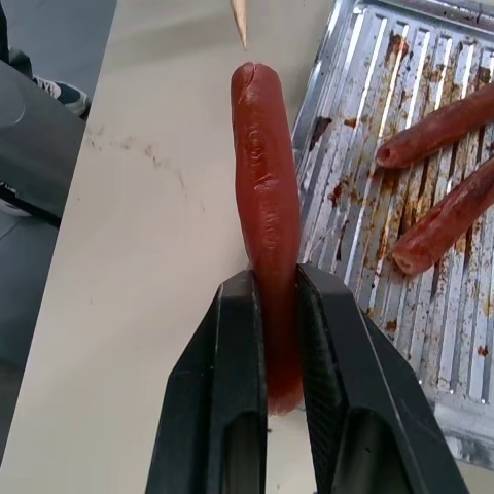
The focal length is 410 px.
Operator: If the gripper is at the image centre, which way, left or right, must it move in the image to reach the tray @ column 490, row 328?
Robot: right
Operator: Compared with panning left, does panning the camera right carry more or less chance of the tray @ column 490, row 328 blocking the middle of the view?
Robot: more
